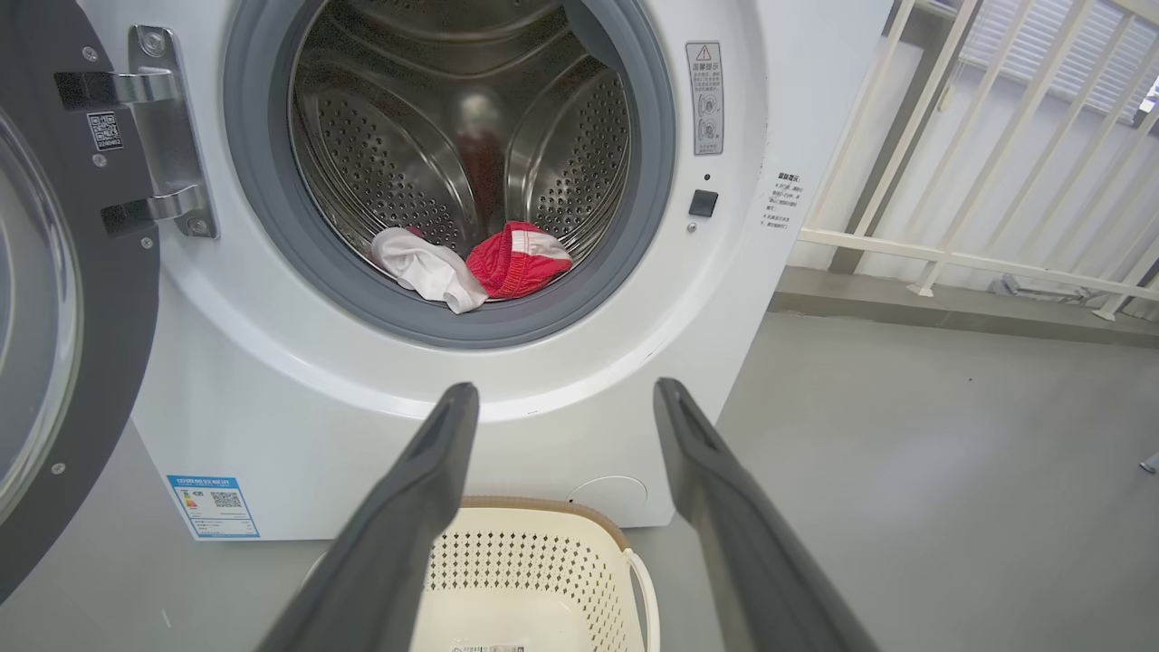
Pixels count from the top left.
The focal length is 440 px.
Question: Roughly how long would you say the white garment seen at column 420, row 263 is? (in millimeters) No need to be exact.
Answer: 115 millimeters.

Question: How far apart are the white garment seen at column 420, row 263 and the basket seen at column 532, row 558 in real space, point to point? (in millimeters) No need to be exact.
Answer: 360 millimeters.

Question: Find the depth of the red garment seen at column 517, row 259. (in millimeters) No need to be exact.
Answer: 460 millimeters.

